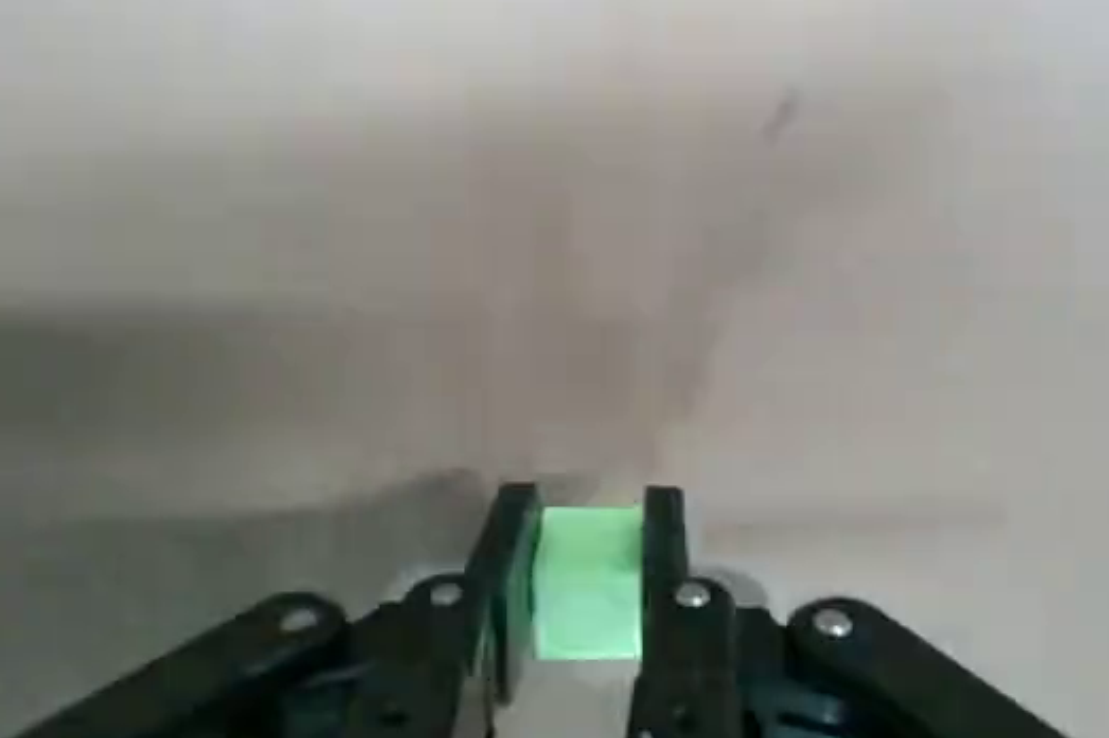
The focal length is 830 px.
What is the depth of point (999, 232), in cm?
16.4
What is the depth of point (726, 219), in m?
0.163
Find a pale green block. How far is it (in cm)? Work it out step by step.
Location: (588, 558)
Edges: (587, 507), (587, 658)
Size in pixels = 658 - 507 = 151 px
Physical size ≈ 2.5 cm
Depth = focal length * physical size / size in pixels = 830 * 2.5 / 151 = 13.7 cm
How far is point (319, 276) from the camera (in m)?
0.167
